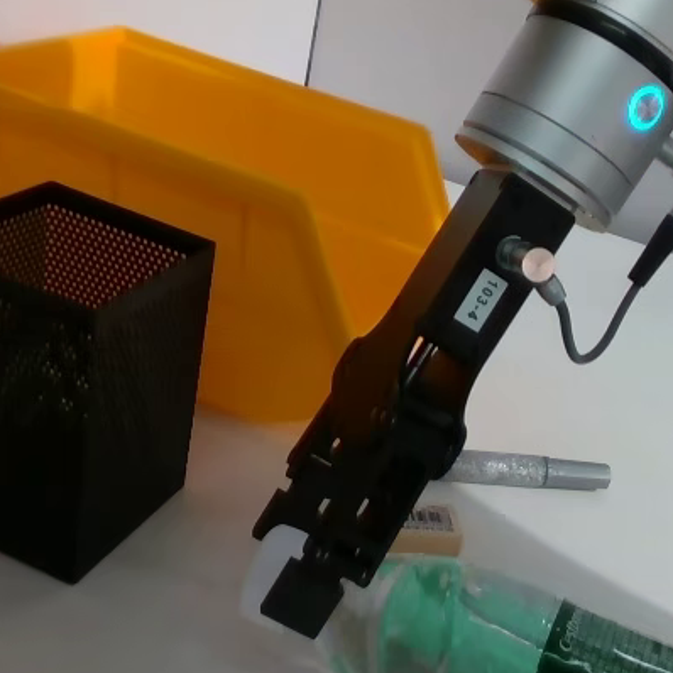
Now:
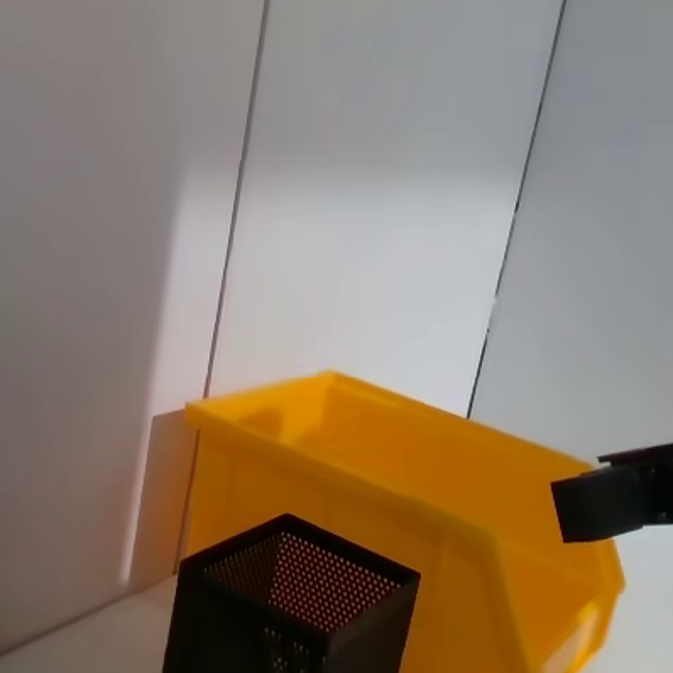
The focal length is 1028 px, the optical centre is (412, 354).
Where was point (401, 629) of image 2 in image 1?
[196, 305]
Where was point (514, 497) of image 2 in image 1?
[340, 167]
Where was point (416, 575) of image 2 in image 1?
[210, 244]
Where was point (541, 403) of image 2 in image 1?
[383, 77]
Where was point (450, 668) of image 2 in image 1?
[267, 349]
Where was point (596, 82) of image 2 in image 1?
out of view
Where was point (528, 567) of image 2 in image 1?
[358, 243]
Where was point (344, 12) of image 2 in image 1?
out of view
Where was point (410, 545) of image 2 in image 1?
[210, 216]
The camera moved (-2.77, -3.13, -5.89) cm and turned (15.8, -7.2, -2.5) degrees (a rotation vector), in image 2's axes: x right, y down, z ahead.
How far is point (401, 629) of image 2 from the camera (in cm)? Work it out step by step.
Match in image 1: (196, 305)
Lens distortion: small
Corrected for the turn = (196, 305) rotated by (-15.8, 7.2, 2.5) degrees = (321, 584)
Parallax in x = 321 - 401 = -80 px
Pixels from centre = 321 - 412 = -91 px
Depth = (focal length * move right - pixels from centre * move ahead) / parallax = (1028 * (-2.77) - (-91) * (-5.89)) / (-80) = (-2847.56 - 535.99) / (-80) = -3383.55 / (-80) = 42.3 cm
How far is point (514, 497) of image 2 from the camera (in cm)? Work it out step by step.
Match in image 1: (340, 167)
Lens distortion: small
Corrected for the turn = (340, 167) rotated by (-15.8, 7.2, 2.5) degrees = (472, 453)
Parallax in y = 453 - 497 = -44 px
Pixels from centre = 453 - 354 = 99 px
Depth = (focal length * move down - pixels from centre * move ahead) / parallax = (1028 * (-3.13) - 99 * (-5.89)) / (-44) = (-3217.64 - (-583.11)) / (-44) = -2634.53 / (-44) = 59.9 cm
